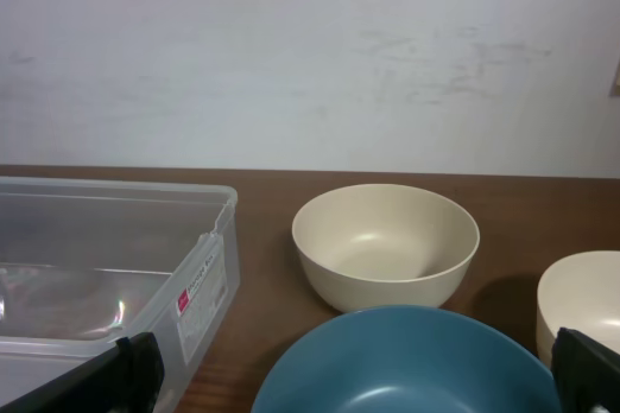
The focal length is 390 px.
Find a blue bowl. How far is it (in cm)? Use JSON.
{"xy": [399, 366], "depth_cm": 26.4}
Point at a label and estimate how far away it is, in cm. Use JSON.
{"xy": [198, 302], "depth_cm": 28.5}
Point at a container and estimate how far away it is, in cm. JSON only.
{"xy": [106, 261], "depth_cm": 40.1}
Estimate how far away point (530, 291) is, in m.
0.377
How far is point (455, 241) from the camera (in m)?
0.380
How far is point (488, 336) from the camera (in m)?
0.241
